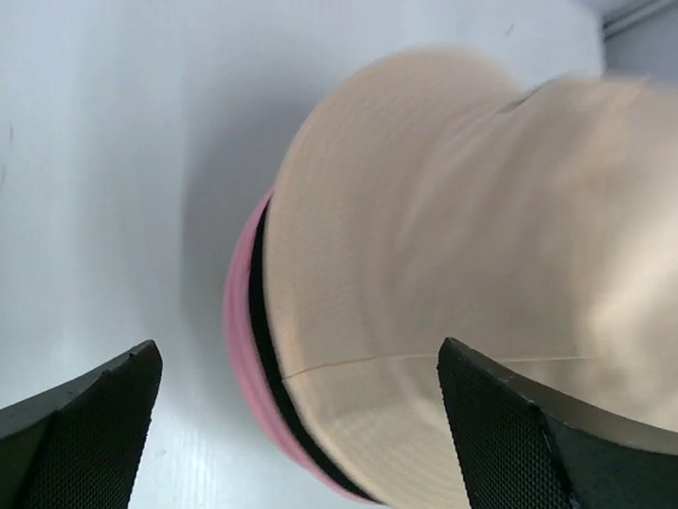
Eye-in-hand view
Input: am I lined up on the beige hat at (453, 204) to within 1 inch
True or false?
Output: False
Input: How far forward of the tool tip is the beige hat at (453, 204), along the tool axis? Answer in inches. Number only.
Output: 2.5
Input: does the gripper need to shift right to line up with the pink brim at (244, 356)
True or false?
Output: False
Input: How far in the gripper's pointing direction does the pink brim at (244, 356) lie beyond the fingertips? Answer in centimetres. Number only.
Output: 4.5
